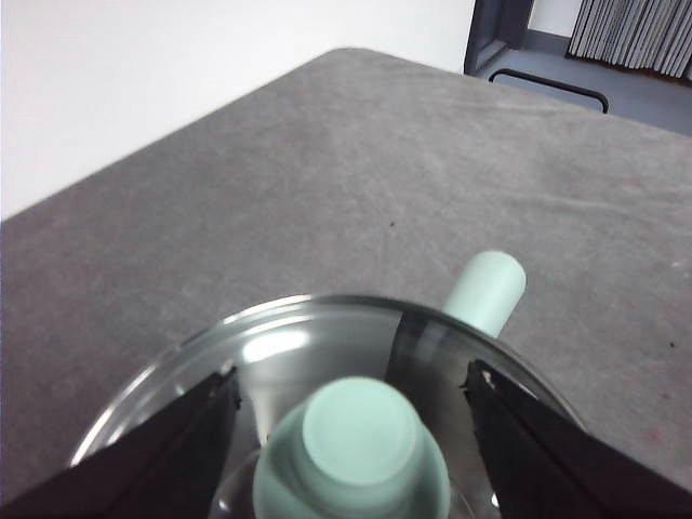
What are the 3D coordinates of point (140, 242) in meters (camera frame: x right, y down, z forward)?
(-0.184, -0.015, 0.423)

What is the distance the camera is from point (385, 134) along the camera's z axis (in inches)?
23.08

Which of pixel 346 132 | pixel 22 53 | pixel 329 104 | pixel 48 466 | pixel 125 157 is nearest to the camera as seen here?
pixel 48 466

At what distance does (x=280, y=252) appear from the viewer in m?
0.42

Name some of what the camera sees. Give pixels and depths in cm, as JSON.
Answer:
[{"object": "little green knob", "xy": [359, 436], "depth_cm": 10.9}]

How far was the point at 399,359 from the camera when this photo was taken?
0.20 meters

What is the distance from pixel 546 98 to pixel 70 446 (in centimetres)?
67.1

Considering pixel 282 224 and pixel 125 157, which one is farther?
pixel 125 157

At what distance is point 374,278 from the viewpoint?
0.41m

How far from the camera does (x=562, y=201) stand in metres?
0.50

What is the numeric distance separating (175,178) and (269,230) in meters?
0.13

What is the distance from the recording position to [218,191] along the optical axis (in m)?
0.48

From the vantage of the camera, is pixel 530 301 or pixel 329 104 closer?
pixel 530 301

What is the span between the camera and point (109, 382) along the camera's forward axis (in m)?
0.32

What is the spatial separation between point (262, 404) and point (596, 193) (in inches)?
17.93

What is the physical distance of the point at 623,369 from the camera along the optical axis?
0.35m

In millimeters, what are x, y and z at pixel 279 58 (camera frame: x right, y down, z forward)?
(-103, -278, 680)

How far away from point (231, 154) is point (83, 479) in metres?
0.49
